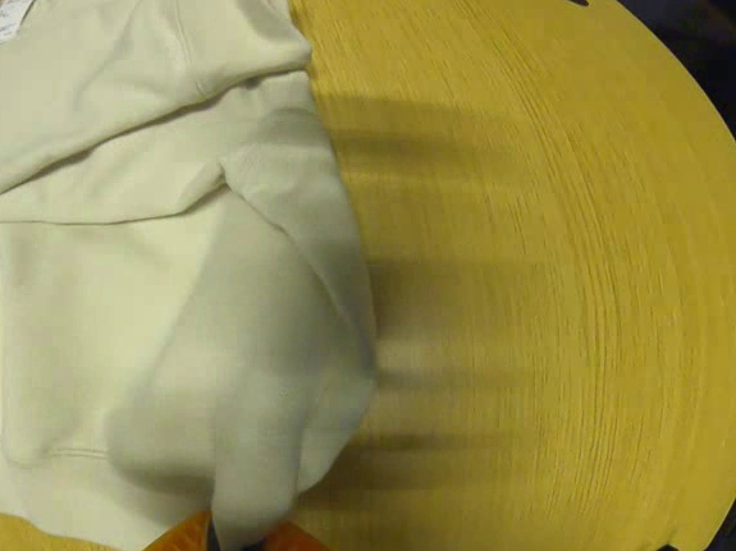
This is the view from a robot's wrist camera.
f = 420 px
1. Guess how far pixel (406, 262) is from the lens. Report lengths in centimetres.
18.6 cm
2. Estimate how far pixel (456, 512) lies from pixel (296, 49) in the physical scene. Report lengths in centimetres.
27.0 cm
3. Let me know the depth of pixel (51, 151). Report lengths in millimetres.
149 mm
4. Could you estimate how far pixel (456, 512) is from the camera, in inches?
6.6 in
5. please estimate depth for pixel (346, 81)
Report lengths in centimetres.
20.3 cm
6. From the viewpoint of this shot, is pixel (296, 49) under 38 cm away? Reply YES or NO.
YES
